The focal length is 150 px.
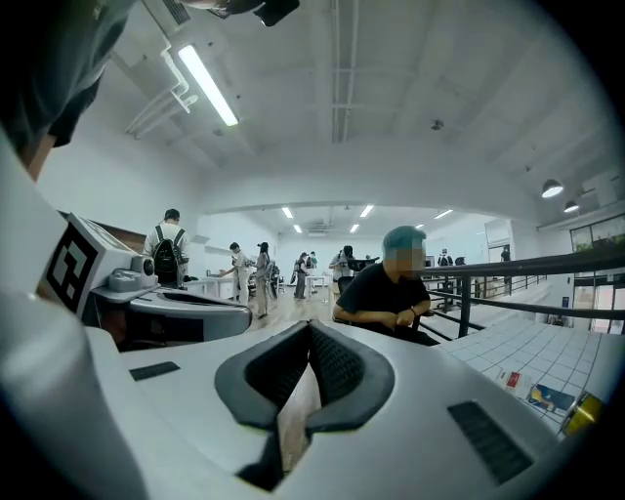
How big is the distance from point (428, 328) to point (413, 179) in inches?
99.52

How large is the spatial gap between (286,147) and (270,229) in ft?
10.72

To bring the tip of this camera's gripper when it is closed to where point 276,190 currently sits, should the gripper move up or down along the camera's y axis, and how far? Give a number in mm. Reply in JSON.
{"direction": "up", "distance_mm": 1045}

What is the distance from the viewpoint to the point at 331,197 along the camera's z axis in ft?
7.94

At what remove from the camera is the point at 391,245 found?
28.79 inches

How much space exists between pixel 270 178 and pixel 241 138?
878mm

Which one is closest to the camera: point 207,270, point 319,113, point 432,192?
point 319,113

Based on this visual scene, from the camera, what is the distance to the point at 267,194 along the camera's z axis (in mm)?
2508

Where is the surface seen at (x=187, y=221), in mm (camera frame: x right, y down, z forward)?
(-2333, -486, 2331)

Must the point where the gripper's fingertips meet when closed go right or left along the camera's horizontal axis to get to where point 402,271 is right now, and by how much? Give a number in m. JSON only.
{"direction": "right", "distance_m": 0.520}

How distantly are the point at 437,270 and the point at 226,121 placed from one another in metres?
2.87

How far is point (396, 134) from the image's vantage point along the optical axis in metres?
2.22

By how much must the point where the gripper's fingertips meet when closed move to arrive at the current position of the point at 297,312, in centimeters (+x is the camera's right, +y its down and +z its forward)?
(-27.2, 144.4, 302.8)

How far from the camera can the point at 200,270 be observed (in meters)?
2.71

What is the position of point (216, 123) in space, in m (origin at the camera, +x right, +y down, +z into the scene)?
(-1.430, -1.886, 1.630)

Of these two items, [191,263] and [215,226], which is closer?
[191,263]

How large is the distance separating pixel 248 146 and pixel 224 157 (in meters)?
0.69

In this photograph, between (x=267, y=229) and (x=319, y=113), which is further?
(x=267, y=229)

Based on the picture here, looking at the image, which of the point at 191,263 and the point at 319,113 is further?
the point at 191,263

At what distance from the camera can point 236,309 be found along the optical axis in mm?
124

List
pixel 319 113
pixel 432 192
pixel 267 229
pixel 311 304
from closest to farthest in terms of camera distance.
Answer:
pixel 319 113, pixel 432 192, pixel 311 304, pixel 267 229

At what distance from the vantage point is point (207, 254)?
9.839 ft

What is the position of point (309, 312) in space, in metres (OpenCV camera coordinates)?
(-0.015, 1.497, 3.141)

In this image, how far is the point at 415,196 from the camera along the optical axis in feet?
7.58

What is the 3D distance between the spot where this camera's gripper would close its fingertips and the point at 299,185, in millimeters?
2626

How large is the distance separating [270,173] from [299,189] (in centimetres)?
67.2

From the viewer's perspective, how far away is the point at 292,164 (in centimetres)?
249.5
